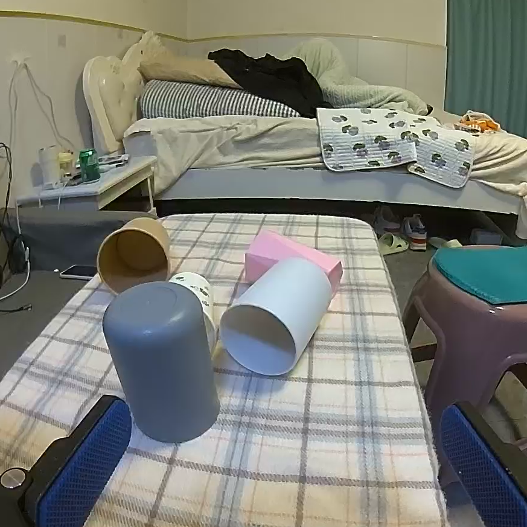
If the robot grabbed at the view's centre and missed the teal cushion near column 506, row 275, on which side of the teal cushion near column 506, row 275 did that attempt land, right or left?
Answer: left
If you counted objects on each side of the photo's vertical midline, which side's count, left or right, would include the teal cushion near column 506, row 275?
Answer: right
